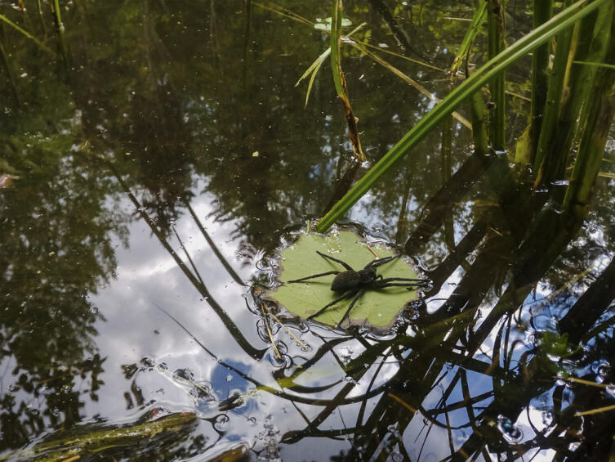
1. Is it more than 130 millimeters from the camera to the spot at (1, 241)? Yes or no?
yes
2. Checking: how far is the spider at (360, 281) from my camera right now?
It's about 271 millimeters away.
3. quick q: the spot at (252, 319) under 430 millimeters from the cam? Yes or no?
yes
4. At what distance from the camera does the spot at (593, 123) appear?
It's about 277 millimeters away.
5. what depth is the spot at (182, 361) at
The camera is 252 millimeters from the spot at (182, 361).
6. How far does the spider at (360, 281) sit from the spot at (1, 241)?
Best guess: 165 millimeters.
